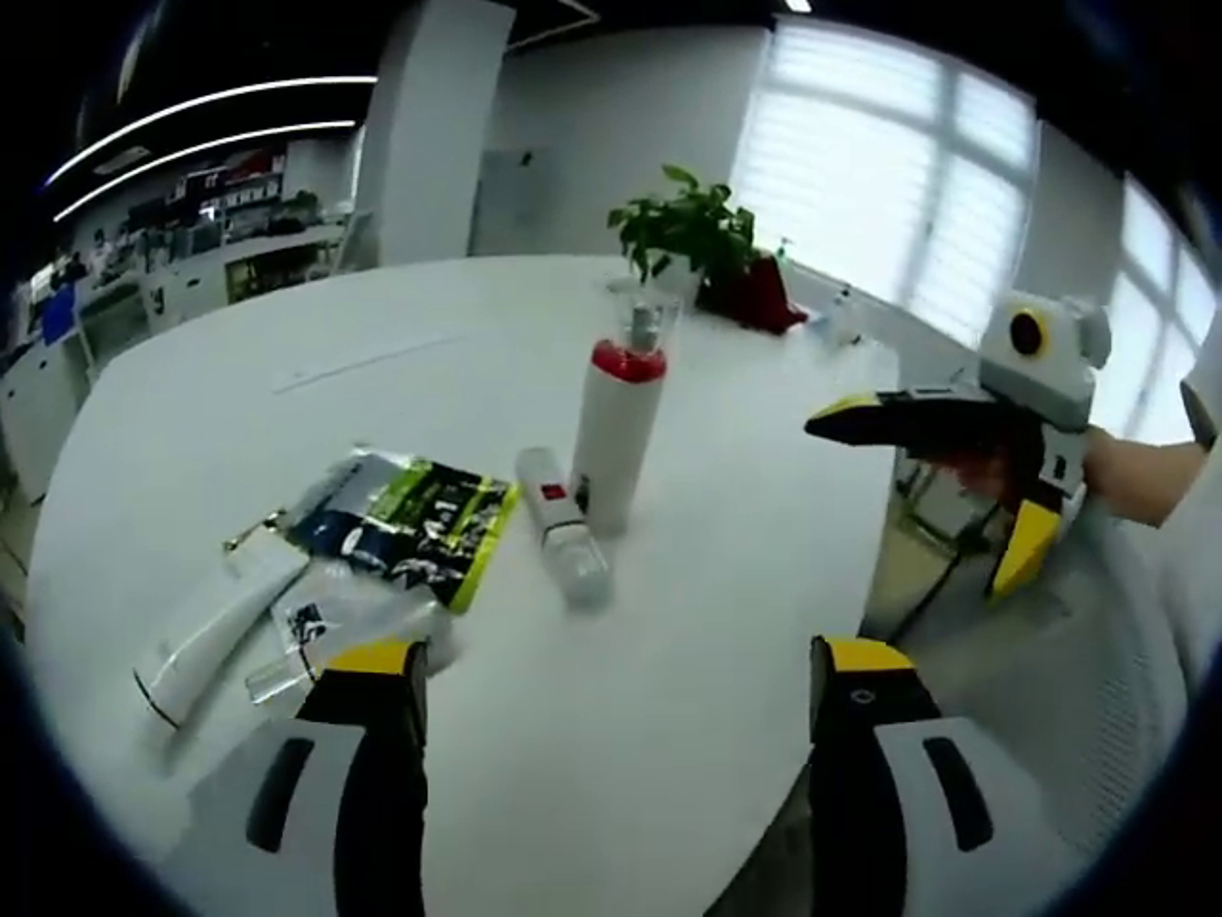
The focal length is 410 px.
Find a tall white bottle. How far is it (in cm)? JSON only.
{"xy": [625, 373], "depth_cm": 22.0}
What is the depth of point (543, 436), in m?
0.374
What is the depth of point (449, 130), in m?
1.906
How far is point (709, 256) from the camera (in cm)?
83.0
